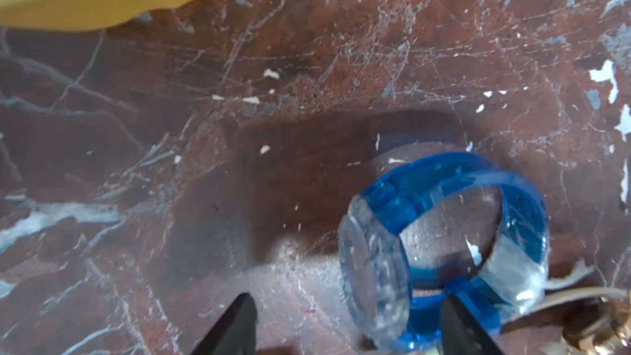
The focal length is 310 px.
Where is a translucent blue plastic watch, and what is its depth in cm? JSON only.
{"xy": [396, 319], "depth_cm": 9.4}
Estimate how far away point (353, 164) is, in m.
0.119
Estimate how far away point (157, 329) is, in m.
0.121
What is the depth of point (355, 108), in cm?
11.6
